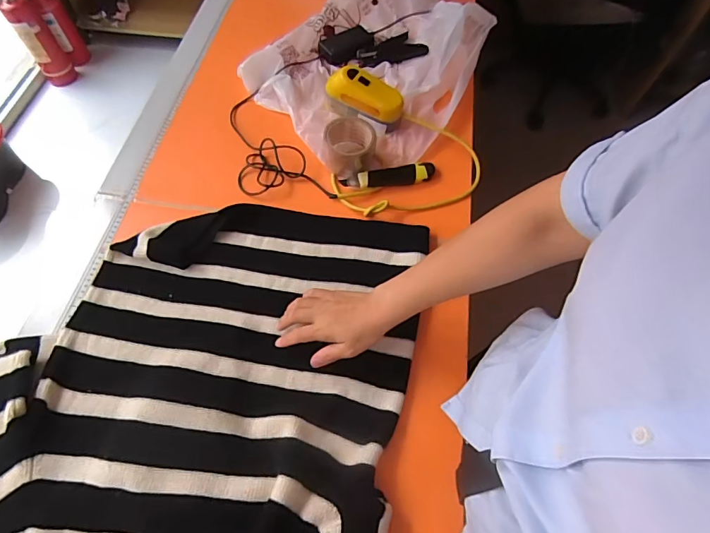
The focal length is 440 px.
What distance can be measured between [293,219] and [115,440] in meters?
0.398

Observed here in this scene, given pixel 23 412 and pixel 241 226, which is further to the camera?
pixel 241 226

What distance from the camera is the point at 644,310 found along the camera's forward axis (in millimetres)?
271

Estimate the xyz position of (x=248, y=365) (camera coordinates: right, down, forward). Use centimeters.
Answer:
(-15.1, 13.6, 62.1)

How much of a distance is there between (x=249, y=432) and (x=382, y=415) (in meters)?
0.176

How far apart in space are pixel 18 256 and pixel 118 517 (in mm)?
1694

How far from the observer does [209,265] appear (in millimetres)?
685

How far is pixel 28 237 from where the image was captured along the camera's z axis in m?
1.766

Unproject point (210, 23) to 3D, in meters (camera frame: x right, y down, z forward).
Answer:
(-0.466, -0.783, 1.329)

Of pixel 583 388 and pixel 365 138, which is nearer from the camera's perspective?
pixel 583 388

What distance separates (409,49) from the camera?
93.5cm

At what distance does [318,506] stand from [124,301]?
0.398 meters

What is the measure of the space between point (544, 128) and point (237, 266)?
5.475 feet

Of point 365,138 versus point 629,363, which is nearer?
point 629,363

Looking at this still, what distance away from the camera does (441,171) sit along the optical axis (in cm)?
79.7

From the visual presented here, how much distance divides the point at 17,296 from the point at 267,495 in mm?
1812

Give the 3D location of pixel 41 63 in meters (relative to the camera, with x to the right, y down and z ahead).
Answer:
(-1.391, -0.898, 1.810)

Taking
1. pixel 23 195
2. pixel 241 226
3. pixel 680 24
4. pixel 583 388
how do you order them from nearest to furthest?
pixel 583 388 < pixel 241 226 < pixel 680 24 < pixel 23 195

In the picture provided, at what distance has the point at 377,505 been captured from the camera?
21.27 inches

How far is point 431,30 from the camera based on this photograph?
95.0cm

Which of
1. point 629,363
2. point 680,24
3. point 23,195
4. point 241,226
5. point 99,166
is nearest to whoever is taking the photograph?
point 629,363

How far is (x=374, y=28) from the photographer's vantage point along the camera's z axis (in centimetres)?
95.5

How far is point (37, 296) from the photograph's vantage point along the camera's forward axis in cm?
184.3
